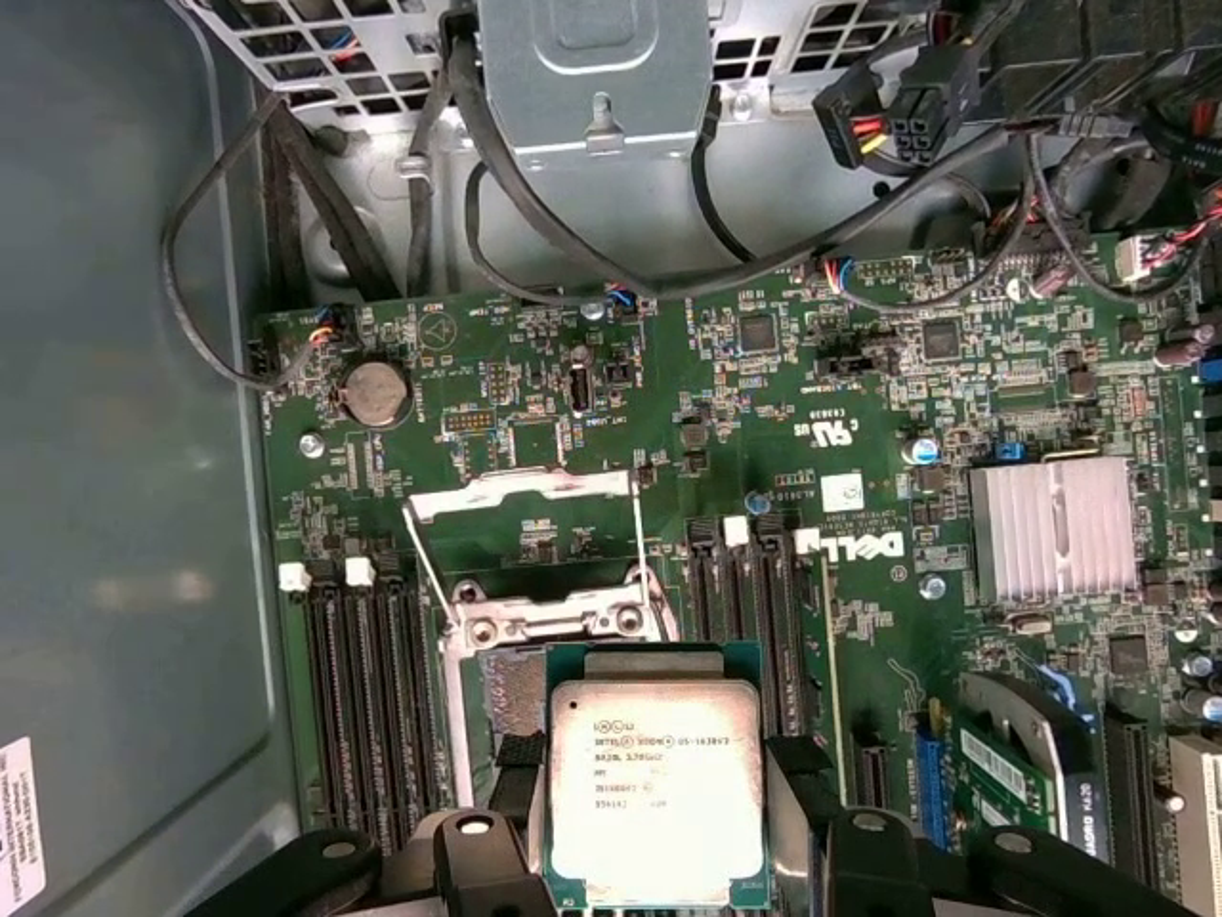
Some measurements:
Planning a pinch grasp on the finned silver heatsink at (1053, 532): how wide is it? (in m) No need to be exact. 0.05m
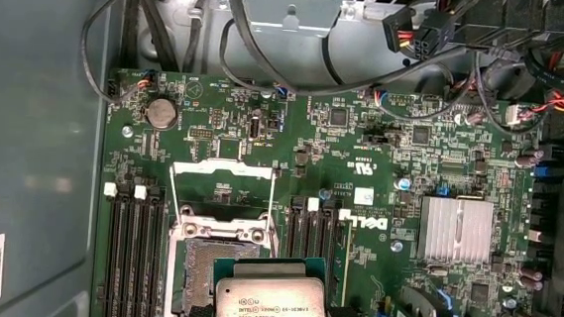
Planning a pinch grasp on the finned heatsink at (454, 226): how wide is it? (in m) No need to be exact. 0.05m
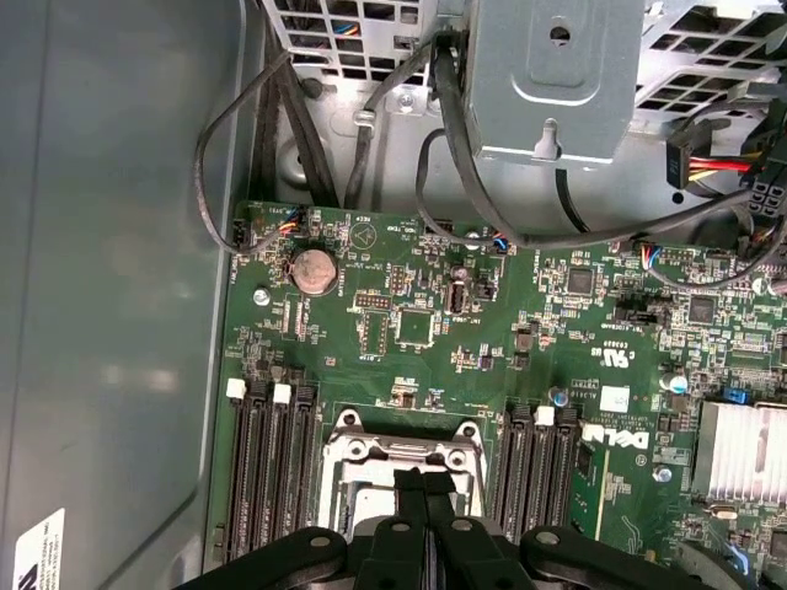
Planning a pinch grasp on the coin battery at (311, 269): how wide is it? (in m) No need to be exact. 0.02m
